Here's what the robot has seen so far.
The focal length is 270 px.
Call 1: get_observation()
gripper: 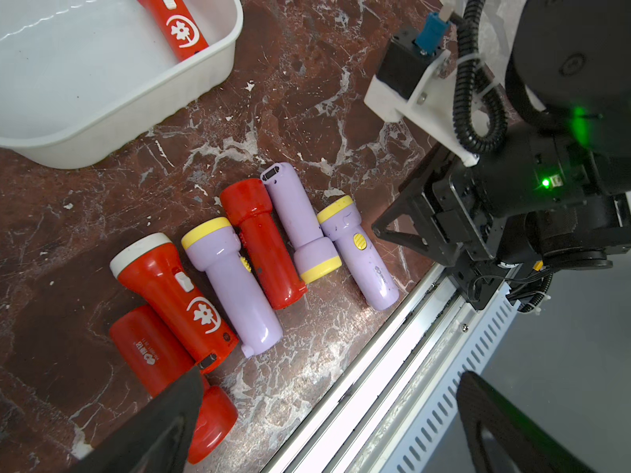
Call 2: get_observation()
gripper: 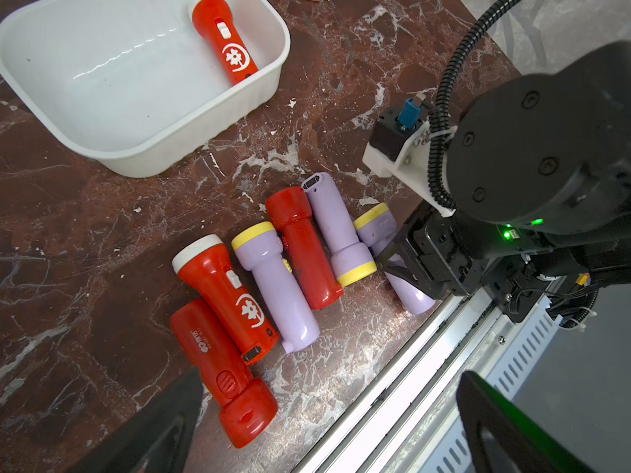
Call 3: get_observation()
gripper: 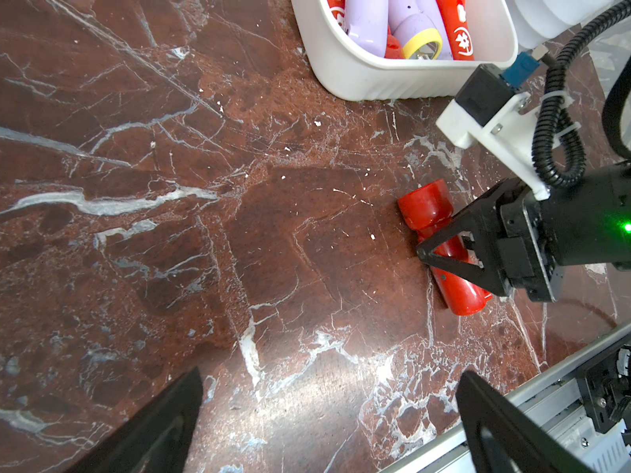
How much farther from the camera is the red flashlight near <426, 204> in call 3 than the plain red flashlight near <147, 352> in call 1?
4.2 cm
